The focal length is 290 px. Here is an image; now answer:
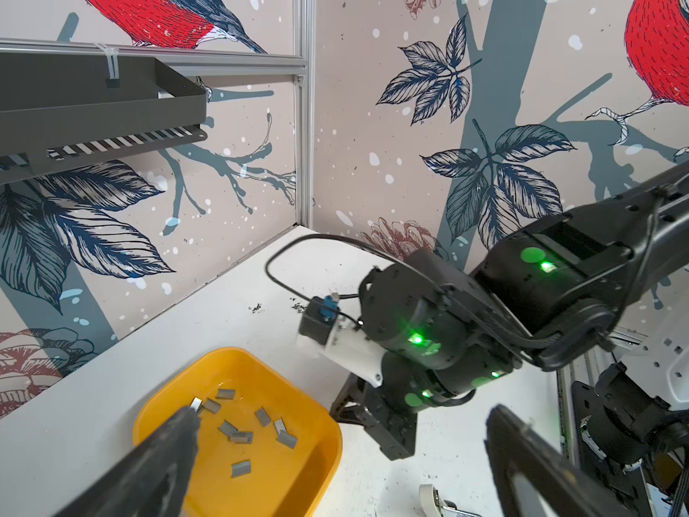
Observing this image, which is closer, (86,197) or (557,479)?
(557,479)

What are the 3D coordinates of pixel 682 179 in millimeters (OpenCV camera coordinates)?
(239, -52, 207)

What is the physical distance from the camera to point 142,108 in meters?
0.329

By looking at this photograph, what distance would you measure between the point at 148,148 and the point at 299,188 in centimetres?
55.0

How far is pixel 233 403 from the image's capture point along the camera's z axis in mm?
450

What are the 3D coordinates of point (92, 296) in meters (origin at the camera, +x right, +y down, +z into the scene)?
(-0.431, 0.060, 0.493)

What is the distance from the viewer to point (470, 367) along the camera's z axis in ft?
0.733

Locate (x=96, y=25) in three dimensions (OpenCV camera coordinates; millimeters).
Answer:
(-342, -300, 388)

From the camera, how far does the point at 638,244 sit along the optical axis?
18.9cm

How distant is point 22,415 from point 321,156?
0.753m

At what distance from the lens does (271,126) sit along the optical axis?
2.379ft

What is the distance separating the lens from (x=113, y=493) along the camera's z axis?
6.2 cm

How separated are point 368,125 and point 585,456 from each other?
2.296 feet

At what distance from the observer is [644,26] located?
431 millimetres

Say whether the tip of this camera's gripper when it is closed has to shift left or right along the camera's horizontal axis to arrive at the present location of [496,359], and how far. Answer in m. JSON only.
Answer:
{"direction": "right", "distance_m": 0.113}

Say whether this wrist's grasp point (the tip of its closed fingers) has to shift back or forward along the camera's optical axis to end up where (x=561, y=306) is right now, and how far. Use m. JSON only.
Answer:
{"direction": "forward", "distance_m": 0.098}

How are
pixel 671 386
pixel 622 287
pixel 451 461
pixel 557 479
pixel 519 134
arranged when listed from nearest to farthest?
pixel 557 479 < pixel 622 287 < pixel 671 386 < pixel 451 461 < pixel 519 134

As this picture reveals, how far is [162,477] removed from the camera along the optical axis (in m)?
0.078

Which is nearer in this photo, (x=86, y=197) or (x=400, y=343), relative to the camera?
(x=400, y=343)

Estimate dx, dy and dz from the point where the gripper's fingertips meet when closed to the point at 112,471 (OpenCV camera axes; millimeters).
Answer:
(-51, -3, -28)

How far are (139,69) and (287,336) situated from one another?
0.461m

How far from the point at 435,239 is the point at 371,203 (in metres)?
0.195

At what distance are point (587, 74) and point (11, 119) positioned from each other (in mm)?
752

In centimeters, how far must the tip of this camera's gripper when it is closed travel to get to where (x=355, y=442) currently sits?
38.5

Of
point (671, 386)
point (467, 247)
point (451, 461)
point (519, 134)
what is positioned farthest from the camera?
point (467, 247)

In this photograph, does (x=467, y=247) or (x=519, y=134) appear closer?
(x=519, y=134)

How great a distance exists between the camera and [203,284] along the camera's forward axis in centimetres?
69.7
